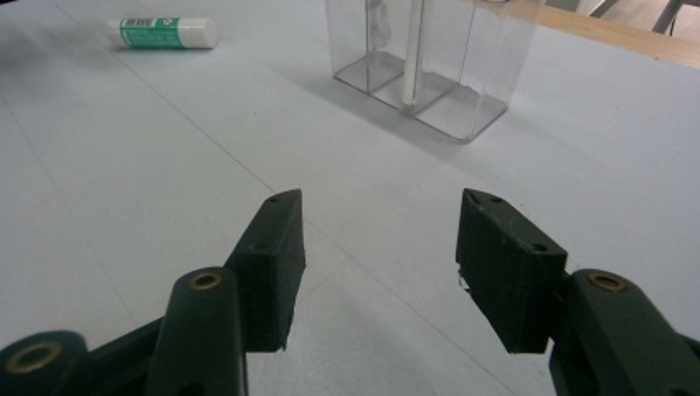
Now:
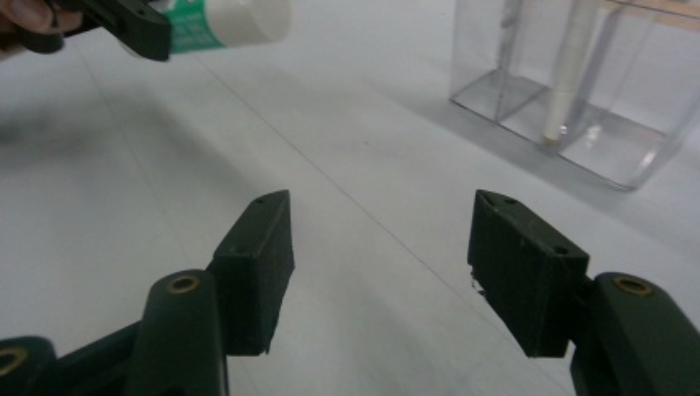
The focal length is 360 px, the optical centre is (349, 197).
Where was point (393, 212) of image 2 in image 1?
[274, 167]
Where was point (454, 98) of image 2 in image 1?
[337, 75]
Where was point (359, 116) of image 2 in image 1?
[252, 90]
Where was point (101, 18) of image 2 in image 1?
moved
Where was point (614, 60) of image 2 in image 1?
[438, 33]
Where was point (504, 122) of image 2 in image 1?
[375, 94]
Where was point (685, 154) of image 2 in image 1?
[510, 117]
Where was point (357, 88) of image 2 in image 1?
[253, 66]
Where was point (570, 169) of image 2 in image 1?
[425, 129]
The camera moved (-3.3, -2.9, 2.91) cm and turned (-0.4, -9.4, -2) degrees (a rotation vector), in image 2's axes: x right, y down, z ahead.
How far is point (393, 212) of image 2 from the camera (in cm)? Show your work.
Same point in image 1: (274, 167)
Lens distortion: small
Corrected for the turn = (274, 167) rotated by (0.4, 9.4, 2) degrees = (335, 164)
Parallax in x = 335 − 393 = -58 px
Pixels from centre = 335 − 349 = -14 px
Depth = (focal length × move right − pixels from centre × move ahead) / parallax = (360 × (-3.3) − (-14) × 2.91) / (-58) = (-1188 − (-40.74)) / (-58) = -1147.26 / (-58) = 19.8 cm
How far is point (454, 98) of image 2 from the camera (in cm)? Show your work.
Same point in image 1: (337, 75)
Lens distortion: small
Corrected for the turn = (337, 75) rotated by (0.4, 9.4, 2) degrees = (401, 72)
Parallax in x = 401 − 454 = -53 px
Pixels from centre = 401 − 349 = 52 px
Depth = (focal length × move right − pixels from centre × move ahead) / parallax = (360 × (-3.3) − 52 × 2.91) / (-53) = (-1188 − 151.32) / (-53) = -1339.32 / (-53) = 25.3 cm
